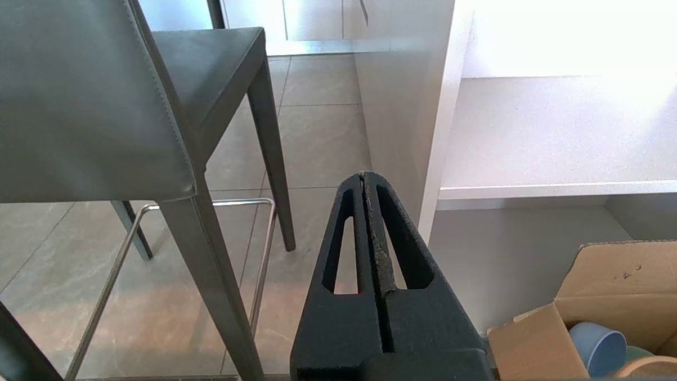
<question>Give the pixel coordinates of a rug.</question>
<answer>not visible</answer>
<question>Does point x=88, y=132 or point x=281, y=52 sit farther from the camera?</question>
<answer>point x=281, y=52</answer>
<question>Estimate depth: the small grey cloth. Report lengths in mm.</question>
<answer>not visible</answer>
<question>At which pixel can you see a blue cup, and how far away, in mm?</question>
<answer>x=597, y=345, 515 mm</answer>
